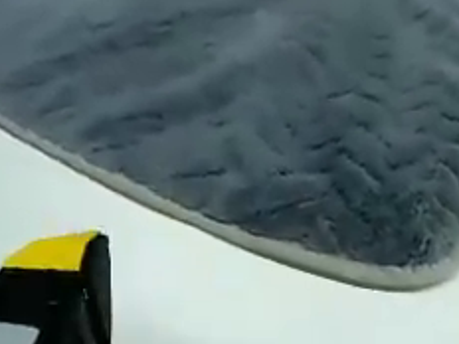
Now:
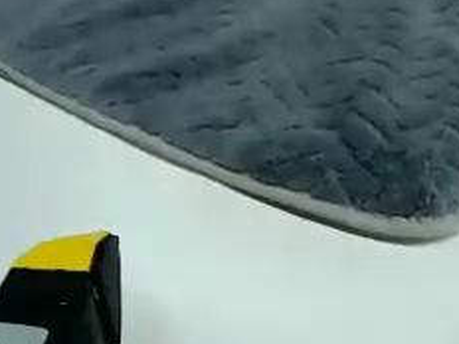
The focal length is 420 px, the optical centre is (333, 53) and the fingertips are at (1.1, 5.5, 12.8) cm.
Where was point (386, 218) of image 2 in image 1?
[380, 268]
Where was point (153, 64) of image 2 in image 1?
[136, 105]
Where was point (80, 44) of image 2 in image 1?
[62, 82]
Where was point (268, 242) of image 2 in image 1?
[264, 291]
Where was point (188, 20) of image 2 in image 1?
[171, 54]
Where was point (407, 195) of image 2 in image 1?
[400, 242]
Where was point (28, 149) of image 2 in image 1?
[13, 195]
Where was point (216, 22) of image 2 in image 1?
[200, 56]
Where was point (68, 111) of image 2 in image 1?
[52, 156]
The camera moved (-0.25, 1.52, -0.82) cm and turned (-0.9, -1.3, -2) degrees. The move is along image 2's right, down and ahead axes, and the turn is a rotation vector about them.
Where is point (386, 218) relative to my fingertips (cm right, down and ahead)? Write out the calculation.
Same point in image 1: (380, 268)
Lens distortion: too large to triangulate
Depth by eye ≈ 15.5 cm
Right of the camera ≈ 2.1 cm
Down from the camera ≈ 6.5 cm
From the fingertips = (right, down, depth) - fingertips = (2.1, 6.5, 15.5) - (1.1, 5.5, 12.8) = (1.0, 1.0, 2.7) cm
Is that point where the fingertips would close? no
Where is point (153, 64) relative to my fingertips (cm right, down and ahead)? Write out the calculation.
Same point in image 1: (136, 105)
Lens distortion: too large to triangulate
Depth by eye ≈ 22.6 cm
Right of the camera ≈ -10.4 cm
Down from the camera ≈ 0.6 cm
From the fingertips = (right, down, depth) - fingertips = (-10.4, 0.6, 22.6) - (1.1, 5.5, 12.8) = (-11.5, -4.9, 9.8) cm
Is that point where the fingertips would close? no
